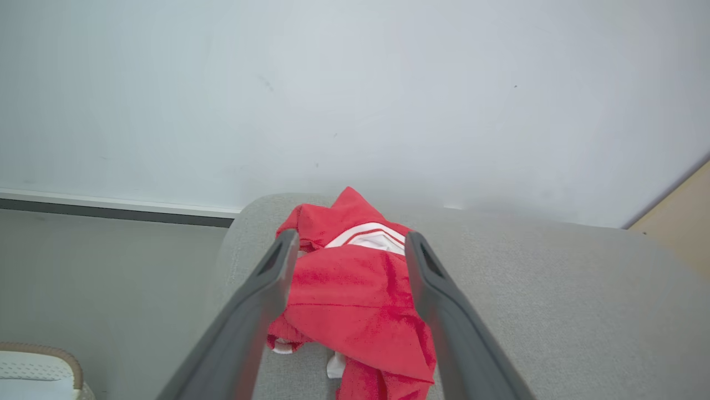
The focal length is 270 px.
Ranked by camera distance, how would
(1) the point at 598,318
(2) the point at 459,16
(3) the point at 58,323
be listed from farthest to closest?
(3) the point at 58,323 > (2) the point at 459,16 > (1) the point at 598,318

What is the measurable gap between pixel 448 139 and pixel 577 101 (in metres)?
0.279

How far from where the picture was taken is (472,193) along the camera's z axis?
742 millimetres

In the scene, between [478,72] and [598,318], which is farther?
[478,72]

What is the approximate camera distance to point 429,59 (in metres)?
0.507

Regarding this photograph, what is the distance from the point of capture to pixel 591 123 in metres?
0.603

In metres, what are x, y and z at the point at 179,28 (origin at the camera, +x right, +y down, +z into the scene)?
(-0.301, -0.331, 0.451)

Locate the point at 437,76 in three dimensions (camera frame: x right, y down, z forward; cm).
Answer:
(16.3, -28.4, 52.8)

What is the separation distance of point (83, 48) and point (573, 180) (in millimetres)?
1131

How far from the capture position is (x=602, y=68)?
0.517 m

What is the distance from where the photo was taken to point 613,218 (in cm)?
83.6

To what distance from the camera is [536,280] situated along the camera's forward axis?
1.322ft

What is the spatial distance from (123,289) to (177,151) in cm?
35.0

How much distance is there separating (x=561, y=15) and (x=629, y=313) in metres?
0.513

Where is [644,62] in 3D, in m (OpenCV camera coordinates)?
(0.587, -0.320, 0.506)

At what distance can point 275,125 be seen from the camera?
582 millimetres

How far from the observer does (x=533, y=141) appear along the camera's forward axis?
0.634m

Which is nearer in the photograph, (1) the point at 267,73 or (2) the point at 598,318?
(2) the point at 598,318

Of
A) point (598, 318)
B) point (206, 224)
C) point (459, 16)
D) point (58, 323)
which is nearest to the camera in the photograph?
point (598, 318)

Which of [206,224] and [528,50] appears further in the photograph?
[206,224]

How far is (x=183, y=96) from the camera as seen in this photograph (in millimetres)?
528

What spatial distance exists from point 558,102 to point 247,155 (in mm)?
698

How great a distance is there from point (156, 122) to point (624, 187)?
121.0 centimetres
